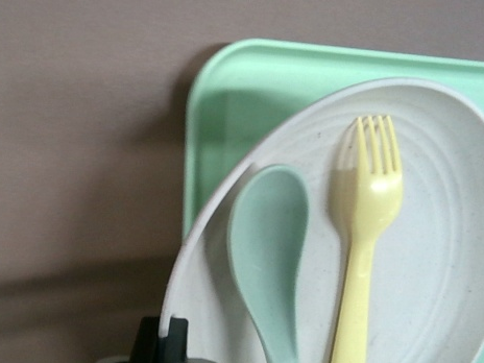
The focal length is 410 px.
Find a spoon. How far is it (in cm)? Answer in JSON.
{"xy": [269, 259], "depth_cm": 16.7}
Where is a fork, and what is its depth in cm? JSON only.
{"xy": [360, 263], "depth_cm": 20.3}
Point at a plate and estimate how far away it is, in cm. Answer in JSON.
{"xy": [435, 263], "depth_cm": 22.5}
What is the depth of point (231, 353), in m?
0.180
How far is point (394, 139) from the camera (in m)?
0.182
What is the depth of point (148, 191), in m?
0.198
